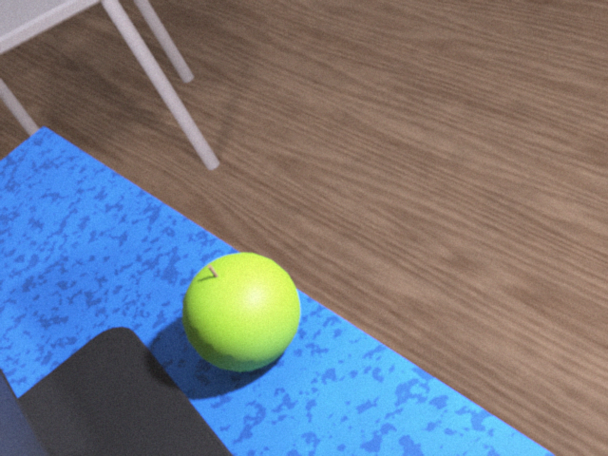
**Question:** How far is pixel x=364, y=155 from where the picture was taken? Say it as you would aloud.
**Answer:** one hundred eighty-seven centimetres

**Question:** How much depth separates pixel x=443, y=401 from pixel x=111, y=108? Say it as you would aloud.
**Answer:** one hundred eighty-two centimetres

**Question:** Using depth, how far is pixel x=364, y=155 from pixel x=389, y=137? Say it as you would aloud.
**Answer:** six centimetres

